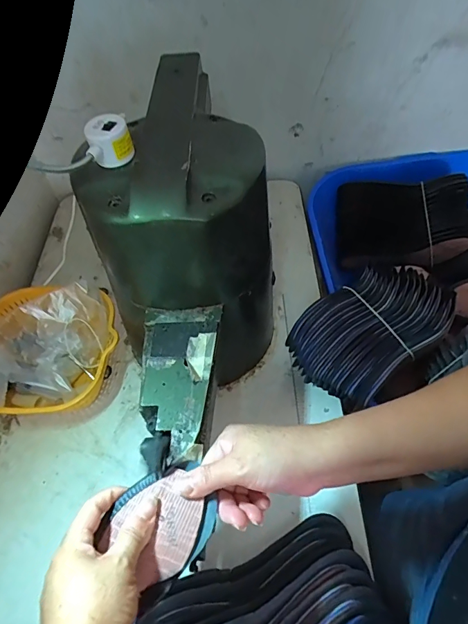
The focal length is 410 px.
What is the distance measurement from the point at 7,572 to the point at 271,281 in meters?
0.48

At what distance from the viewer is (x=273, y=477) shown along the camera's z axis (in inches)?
12.49

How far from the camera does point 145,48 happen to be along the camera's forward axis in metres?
0.62

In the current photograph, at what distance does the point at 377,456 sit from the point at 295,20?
2.092ft

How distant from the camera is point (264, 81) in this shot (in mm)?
764

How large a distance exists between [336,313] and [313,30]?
1.419ft

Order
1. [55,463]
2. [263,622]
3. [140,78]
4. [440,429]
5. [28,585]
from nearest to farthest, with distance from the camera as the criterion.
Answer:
[440,429] → [263,622] → [28,585] → [55,463] → [140,78]

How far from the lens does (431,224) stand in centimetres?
75.9

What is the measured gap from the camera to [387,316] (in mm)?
567

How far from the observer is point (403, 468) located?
33.2 cm

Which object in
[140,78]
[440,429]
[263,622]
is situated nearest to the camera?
[440,429]

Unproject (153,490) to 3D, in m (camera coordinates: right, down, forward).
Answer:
(-0.068, 0.150, 0.341)

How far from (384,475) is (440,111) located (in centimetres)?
71.5

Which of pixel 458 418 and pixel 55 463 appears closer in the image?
pixel 458 418

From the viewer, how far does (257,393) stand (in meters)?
0.59

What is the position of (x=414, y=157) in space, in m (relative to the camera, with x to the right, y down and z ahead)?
(0.373, -0.320, 0.844)

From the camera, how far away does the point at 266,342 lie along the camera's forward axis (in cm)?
63.7

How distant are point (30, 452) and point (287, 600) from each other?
1.249 ft

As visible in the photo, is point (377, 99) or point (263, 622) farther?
point (377, 99)

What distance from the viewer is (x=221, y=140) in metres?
0.41

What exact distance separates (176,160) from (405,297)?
1.228 feet

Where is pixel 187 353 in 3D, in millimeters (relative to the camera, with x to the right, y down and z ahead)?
(-48, 43, 428)

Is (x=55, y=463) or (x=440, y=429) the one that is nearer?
(x=440, y=429)
